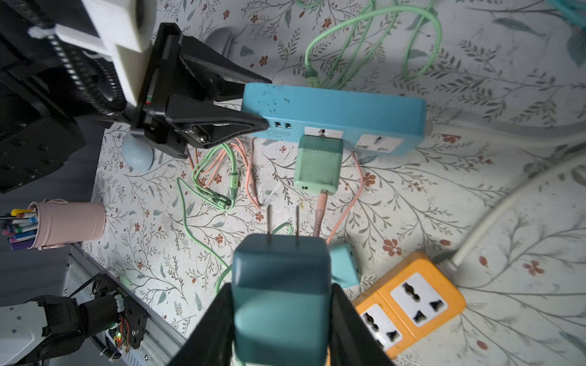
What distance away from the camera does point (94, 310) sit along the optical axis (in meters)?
0.406

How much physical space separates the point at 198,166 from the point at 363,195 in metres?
0.293

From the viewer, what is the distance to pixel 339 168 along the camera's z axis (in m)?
0.170

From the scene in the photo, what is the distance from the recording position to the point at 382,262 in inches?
9.22

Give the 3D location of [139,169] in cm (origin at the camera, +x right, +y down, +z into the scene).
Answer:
(-31.5, -2.2, 44.9)

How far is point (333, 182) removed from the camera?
16.8 centimetres

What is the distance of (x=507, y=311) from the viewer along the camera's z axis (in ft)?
0.605

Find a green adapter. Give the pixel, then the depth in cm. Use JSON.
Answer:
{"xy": [317, 164], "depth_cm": 17.1}

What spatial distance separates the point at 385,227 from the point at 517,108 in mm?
161

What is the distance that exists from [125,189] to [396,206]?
1.889 feet

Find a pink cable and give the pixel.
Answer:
[320, 209]

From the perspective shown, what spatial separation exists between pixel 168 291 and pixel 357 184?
395mm

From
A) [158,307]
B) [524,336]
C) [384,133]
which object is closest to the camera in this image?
[384,133]

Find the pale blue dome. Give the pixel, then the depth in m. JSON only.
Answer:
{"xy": [137, 155], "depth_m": 0.438}

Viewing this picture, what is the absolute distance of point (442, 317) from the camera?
0.181 metres

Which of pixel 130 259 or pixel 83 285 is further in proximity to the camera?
pixel 83 285

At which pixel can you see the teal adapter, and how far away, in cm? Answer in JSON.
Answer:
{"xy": [280, 263], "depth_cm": 7.8}

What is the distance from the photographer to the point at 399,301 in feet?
0.647

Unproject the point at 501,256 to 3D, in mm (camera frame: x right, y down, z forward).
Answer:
(201, 66, 190)

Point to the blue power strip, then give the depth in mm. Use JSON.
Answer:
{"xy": [333, 108], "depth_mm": 161}

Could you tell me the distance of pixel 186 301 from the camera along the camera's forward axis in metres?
0.370

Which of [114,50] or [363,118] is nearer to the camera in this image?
[114,50]

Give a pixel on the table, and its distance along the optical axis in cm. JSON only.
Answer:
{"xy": [444, 196], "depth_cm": 21.4}
